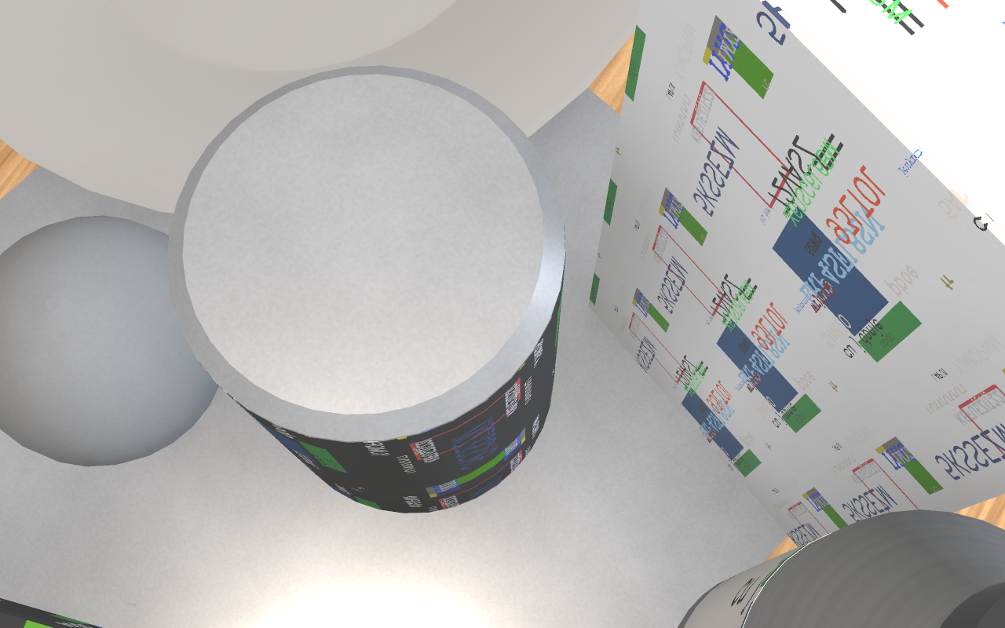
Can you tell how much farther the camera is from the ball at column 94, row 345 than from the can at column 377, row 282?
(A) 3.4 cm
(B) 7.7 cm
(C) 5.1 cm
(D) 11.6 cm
C

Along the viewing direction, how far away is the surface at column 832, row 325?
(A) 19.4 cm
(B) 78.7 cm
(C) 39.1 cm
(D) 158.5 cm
A

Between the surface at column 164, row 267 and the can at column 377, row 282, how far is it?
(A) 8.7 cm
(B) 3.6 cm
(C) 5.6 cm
A

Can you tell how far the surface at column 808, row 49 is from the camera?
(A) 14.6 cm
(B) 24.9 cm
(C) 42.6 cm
A

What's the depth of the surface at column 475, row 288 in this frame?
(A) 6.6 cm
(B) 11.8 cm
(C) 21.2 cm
C

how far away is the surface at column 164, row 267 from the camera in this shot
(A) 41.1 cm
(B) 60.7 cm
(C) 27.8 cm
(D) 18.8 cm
C

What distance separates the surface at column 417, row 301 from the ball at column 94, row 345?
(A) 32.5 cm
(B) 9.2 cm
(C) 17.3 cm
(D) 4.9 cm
B

